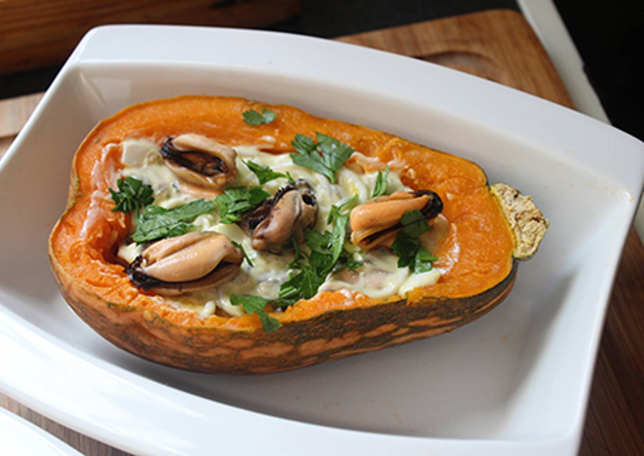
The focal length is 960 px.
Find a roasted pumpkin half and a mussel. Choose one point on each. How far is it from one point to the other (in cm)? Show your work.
Roasted pumpkin half: at (276, 234), depth ≈ 39.7 cm
Mussel: at (186, 264), depth ≈ 38.5 cm
Gap across the image ≈ 3.7 cm
Depth gap = 39.7 - 38.5 = 1.2 cm
Straight-line distance = √(gap across the image² + depth gap²) = √(3.7² + 1.2²) = 3.9 cm
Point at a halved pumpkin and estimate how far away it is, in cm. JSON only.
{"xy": [318, 316], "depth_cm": 38.6}
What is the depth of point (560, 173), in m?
0.437
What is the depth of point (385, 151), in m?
0.441
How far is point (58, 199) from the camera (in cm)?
45.8
